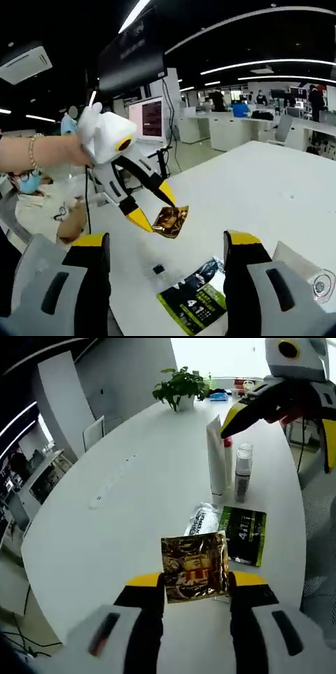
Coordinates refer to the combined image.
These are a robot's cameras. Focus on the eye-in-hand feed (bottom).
[INFO] the table at x=134, y=499 or the gold foil sachet at x=195, y=567 farther away: table
[INFO] the spot at pixel x=287, y=473/the spot at pixel x=188, y=582 farther from lens: spot at pixel x=287, y=473
[INFO] the spot at pixel x=287, y=486 distance to camera (m): 0.29
[INFO] distance from camera to the spot at pixel x=169, y=512 (m): 0.35
[INFO] dist the gold foil sachet at x=195, y=567 to the table at x=134, y=499 (m): 0.33
